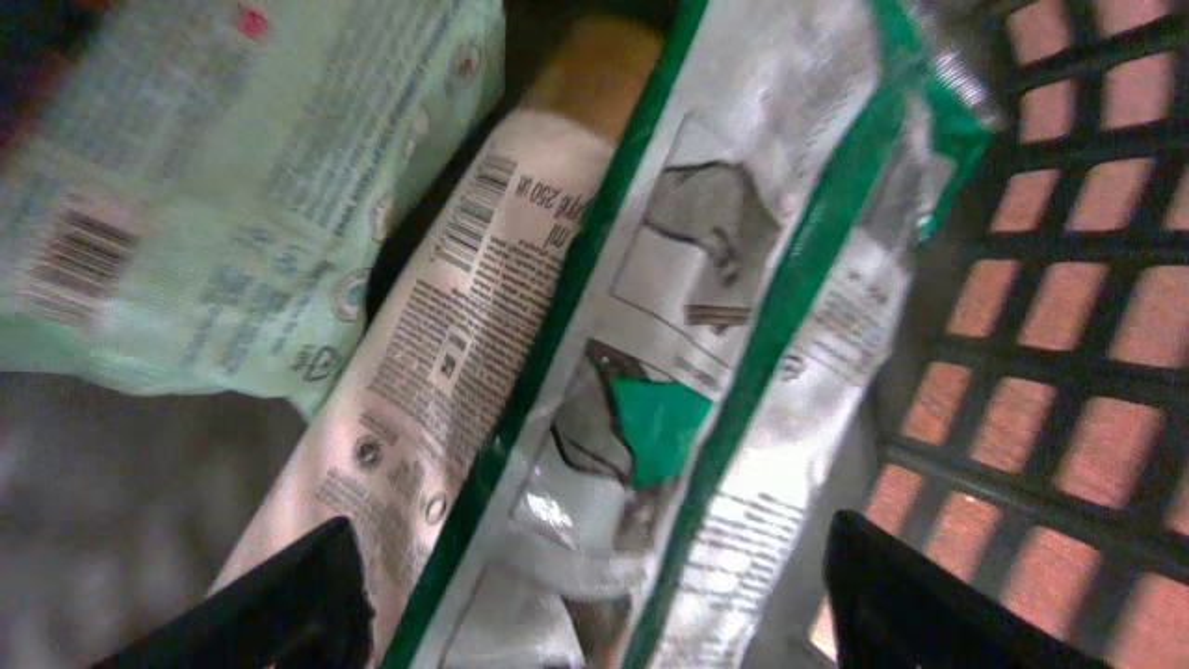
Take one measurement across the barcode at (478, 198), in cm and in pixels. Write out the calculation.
Real size ≈ 2.6 cm
Endpoints: (450, 262), (497, 157)
Size in pixels = √((497 - 450)² + (262 - 157)²) = 115 px
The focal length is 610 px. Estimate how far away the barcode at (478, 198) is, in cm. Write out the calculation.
Distance from the camera = focal length × real size / size in pixels = 610 × 2.6 / 115 = 13.8 cm
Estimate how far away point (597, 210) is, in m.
0.117
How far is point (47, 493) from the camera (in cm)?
14.1
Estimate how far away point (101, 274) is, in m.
0.112
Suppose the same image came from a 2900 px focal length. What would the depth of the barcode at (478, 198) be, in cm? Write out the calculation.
Distance from the camera = focal length × real size / size in pixels = 2900 × 2.6 / 115 = 65.6 cm
